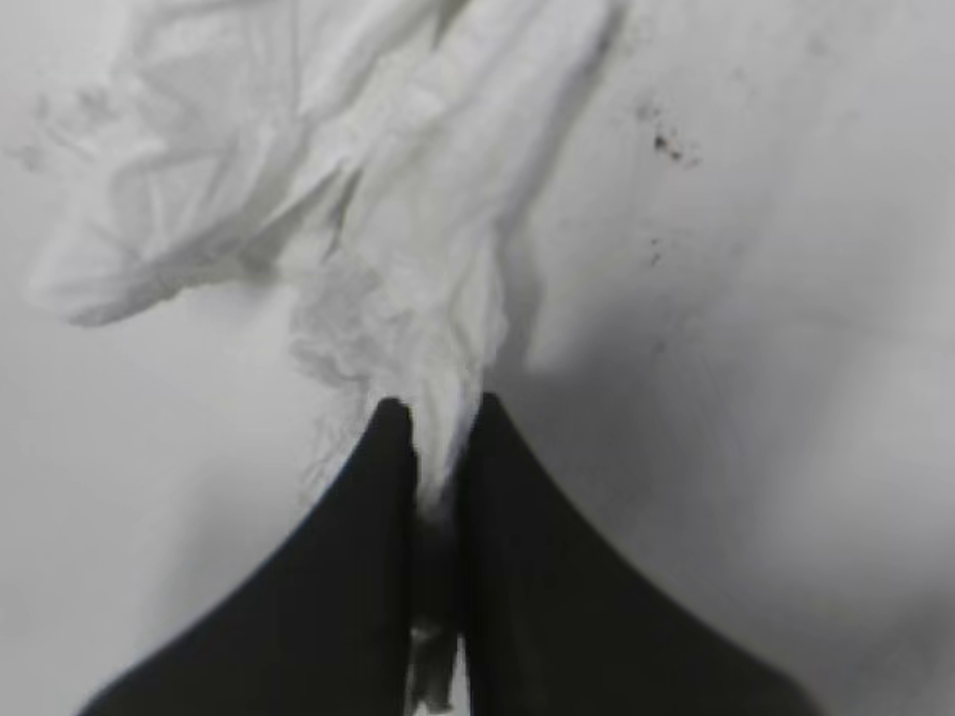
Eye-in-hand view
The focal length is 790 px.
Q1. To point the jaws dead-on at the waste paper seen at (347, 164), how much should they move horizontally and vertically in the gripper frame? Round it.
A1. Left by 1 cm, then up by 4 cm.

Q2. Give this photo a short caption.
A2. Dark gripper pinching crumpled white material

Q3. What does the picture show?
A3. A dark two-fingered gripper holds a thin, crumpled piece of white material above a pale surface with a few dark specks.

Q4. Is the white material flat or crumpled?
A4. It is crumpled, with many creases and folds.

